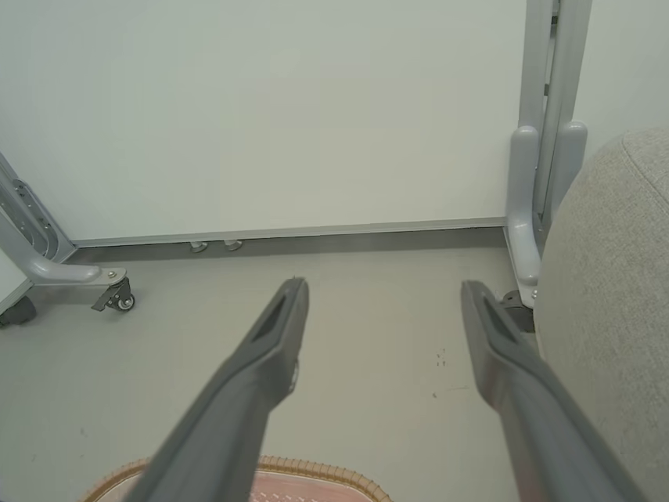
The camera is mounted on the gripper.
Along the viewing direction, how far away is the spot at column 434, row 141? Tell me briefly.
Estimated at 59.3 cm.
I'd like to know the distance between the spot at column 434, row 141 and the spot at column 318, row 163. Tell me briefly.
roughly 19.7 cm
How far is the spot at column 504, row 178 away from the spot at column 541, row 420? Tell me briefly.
About 61.0 cm.
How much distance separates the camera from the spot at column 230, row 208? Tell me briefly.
Roughly 76.0 cm.
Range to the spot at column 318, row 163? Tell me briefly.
Roughly 66.0 cm from the viewpoint.
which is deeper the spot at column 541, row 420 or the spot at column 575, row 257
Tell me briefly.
The spot at column 575, row 257 is more distant.
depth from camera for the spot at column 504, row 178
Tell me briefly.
Roughly 60.4 cm from the viewpoint.
